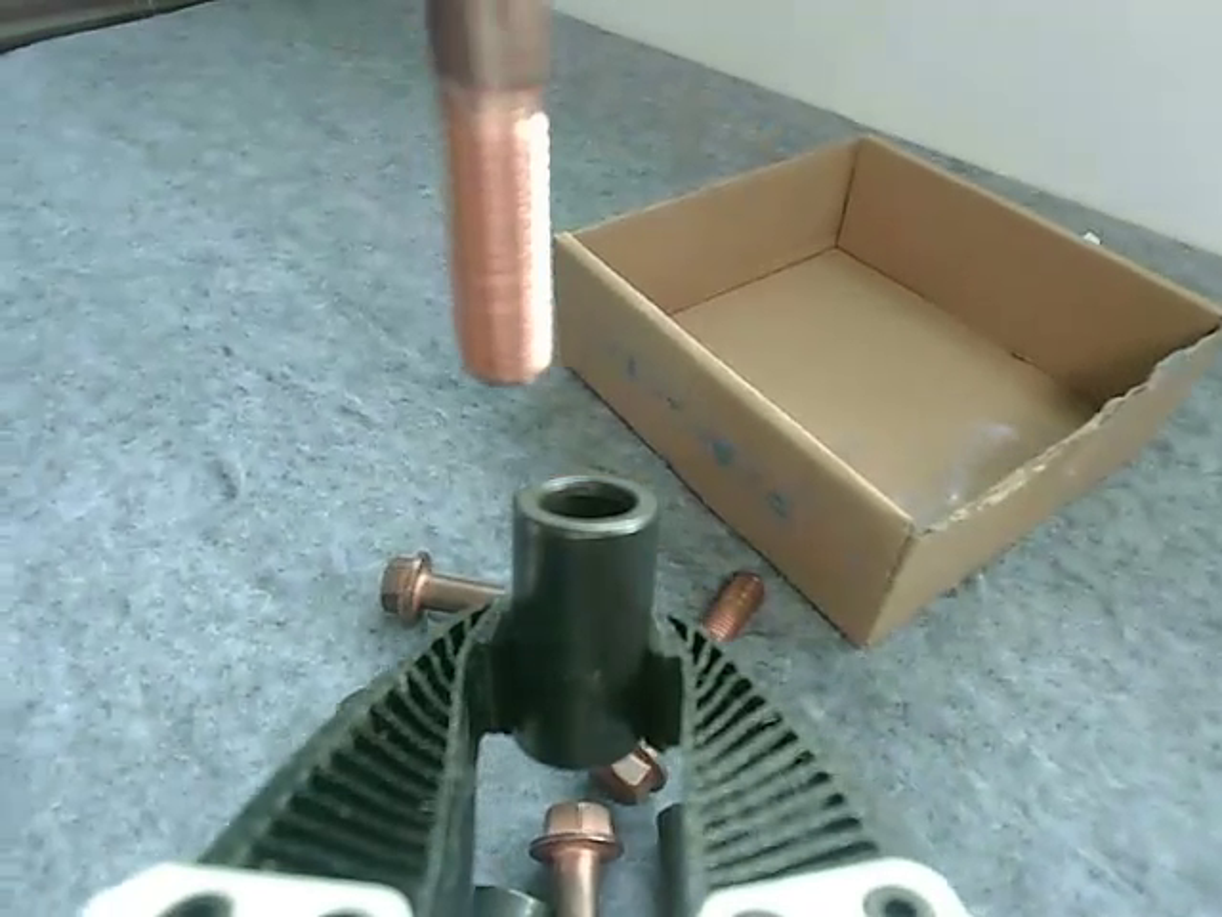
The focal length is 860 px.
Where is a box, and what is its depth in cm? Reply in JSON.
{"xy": [898, 365], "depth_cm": 31.9}
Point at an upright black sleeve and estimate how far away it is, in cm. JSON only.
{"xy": [583, 595], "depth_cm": 10.4}
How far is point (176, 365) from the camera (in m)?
0.31
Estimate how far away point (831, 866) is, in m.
0.08
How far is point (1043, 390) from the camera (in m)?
0.31
